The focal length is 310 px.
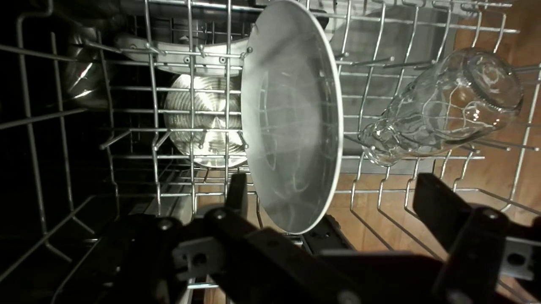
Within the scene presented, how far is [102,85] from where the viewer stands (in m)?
0.340

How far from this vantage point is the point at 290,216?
0.268 meters

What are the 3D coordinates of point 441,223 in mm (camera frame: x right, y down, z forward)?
(73, 31, 134)

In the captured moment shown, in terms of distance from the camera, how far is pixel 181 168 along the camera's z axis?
402 millimetres

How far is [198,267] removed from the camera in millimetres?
115

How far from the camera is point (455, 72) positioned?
10.32 inches

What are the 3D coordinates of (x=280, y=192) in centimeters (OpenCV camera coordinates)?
(0.8, 3.8, 29.4)

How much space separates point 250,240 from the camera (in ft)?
0.301

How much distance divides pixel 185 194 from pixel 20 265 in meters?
0.169

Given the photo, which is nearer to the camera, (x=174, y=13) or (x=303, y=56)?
(x=303, y=56)

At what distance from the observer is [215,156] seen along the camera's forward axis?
38.3 cm

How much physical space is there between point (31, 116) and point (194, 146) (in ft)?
0.555

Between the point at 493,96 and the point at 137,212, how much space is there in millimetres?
387

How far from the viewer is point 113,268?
28.0cm

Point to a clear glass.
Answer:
[443,109]

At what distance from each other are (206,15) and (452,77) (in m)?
0.246

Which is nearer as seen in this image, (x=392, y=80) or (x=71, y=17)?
(x=71, y=17)

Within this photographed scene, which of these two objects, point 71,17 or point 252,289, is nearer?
point 252,289
